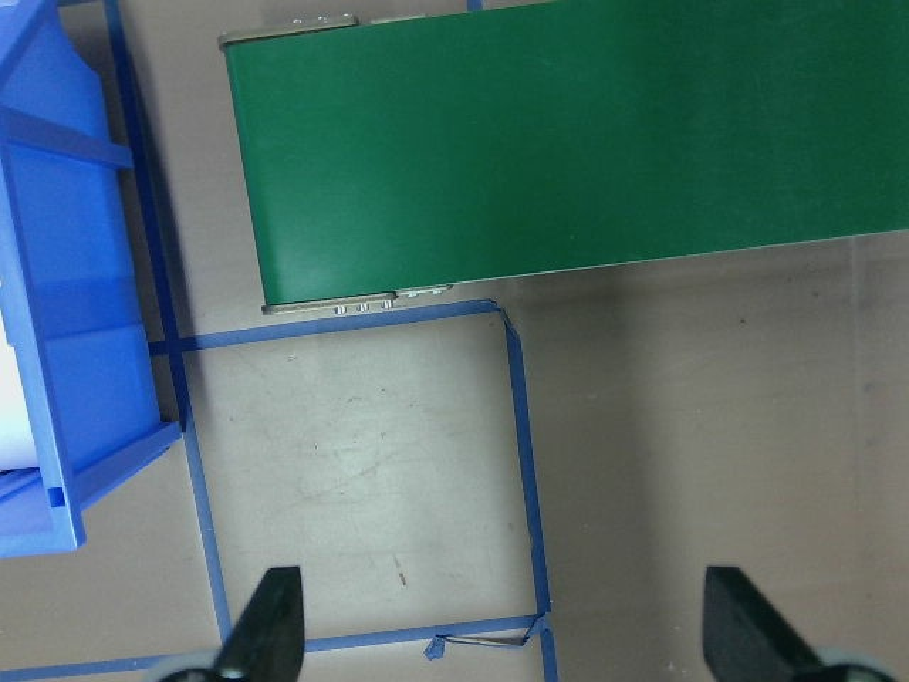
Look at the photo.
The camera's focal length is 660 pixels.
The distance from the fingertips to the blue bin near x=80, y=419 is 0.309 meters.
